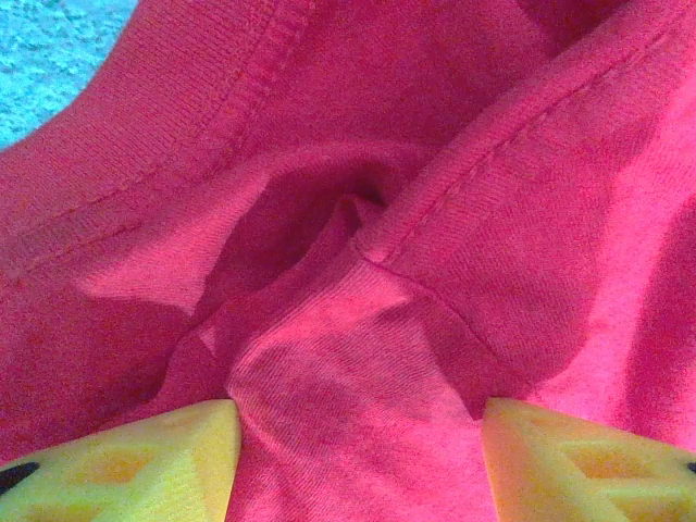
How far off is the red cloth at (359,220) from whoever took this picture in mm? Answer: Roughly 84mm from the viewpoint.
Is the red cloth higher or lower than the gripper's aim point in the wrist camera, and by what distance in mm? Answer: Target offset 43mm up.
